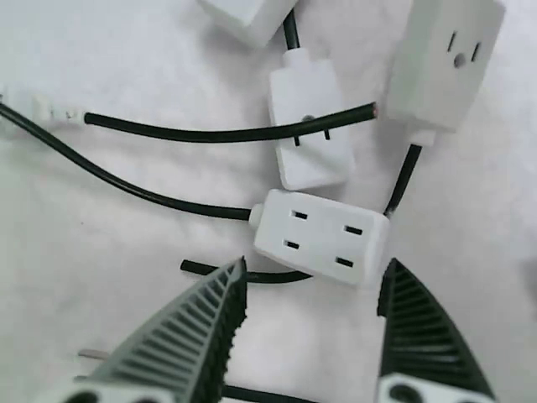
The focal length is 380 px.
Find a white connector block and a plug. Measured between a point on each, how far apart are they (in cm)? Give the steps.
White connector block: pixel (315, 159), depth ~ 13.4 cm
Plug: pixel (315, 235), depth ~ 13.1 cm
Offset in the image plane ~ 2.6 cm
Depth offset = 13.4 - 13.1 = 0.3 cm
Straight-line distance = sqrt(offset in the image plane**2 + depth offset**2) = sqrt(2.6**2 + 0.3**2) = 2.6 cm
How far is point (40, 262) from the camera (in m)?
0.164
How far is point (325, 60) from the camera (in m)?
0.138
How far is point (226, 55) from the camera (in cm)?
14.7
